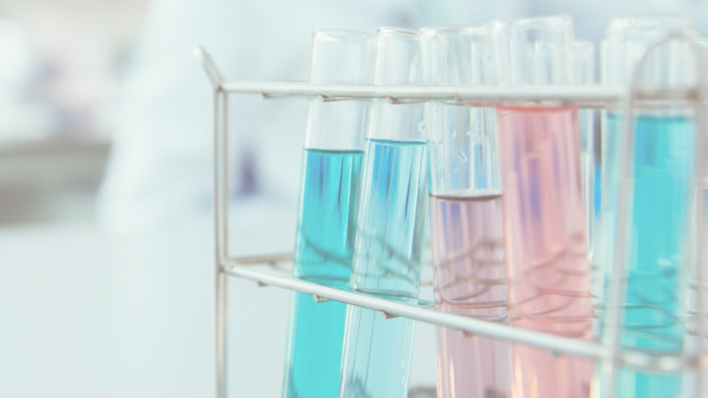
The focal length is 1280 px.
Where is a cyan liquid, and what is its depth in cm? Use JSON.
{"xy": [327, 216], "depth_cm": 38.6}
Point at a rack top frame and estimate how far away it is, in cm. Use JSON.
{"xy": [579, 95], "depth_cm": 29.1}
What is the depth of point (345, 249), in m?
0.383
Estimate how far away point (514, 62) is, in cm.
35.4
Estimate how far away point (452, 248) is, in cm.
35.5
